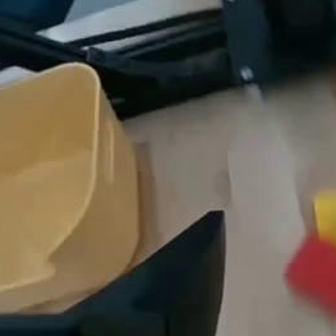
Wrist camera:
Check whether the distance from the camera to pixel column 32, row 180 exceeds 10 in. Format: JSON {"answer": true}
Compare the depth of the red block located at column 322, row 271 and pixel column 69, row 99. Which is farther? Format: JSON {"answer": "pixel column 69, row 99"}
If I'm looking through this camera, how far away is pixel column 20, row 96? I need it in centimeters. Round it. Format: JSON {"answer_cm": 33}
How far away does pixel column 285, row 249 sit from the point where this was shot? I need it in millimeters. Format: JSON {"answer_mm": 246}
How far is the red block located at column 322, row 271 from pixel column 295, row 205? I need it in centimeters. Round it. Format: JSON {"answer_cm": 6}
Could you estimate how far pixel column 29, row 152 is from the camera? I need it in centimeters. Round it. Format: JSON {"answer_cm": 37}
